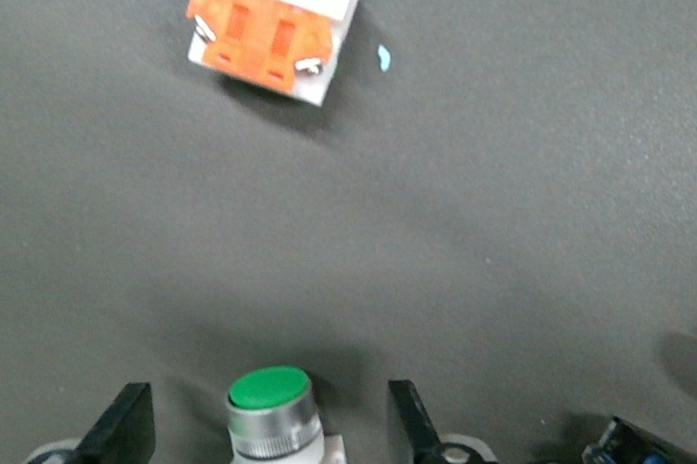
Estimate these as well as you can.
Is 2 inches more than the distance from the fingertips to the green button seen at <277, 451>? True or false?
True.
